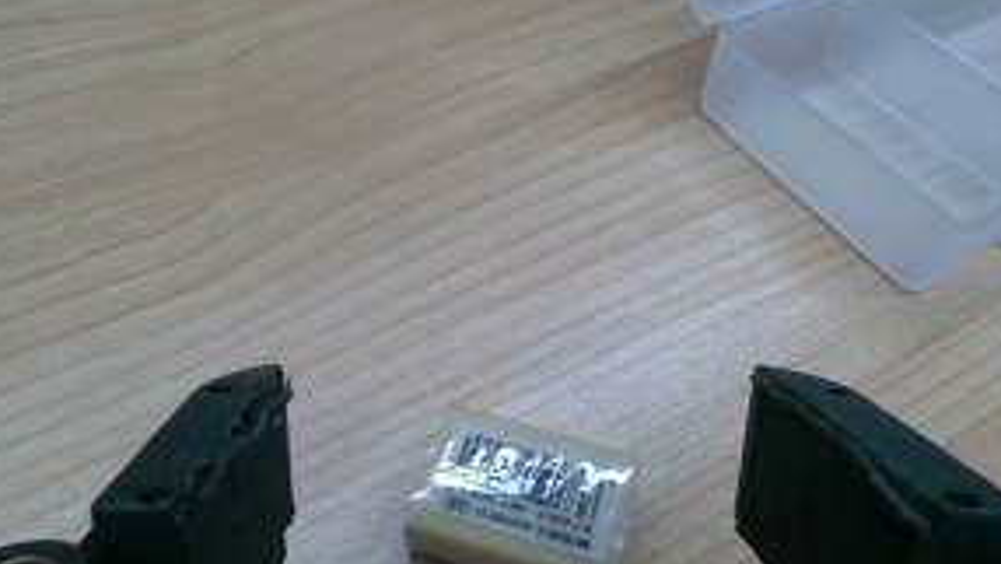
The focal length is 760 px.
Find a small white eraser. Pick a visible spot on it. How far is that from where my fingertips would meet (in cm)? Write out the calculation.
Where the fingertips would meet: at (506, 425), depth ~ 11.4 cm
Small white eraser: at (516, 509), depth ~ 11.5 cm
Ahead = object depth - fingertip depth = 11.5 - 11.4 = 0.1 cm
Right of the fingertips ~ 0.2 cm
Down from the fingertips ~ 1.3 cm
Straight-line distance = sqrt(ahead**2 + right**2 + down**2) = sqrt(0.1**2 + 0.2**2 + 1.3**2) = 1.3 cm
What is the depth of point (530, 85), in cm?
19.1
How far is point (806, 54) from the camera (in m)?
0.189
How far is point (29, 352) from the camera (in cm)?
14.6
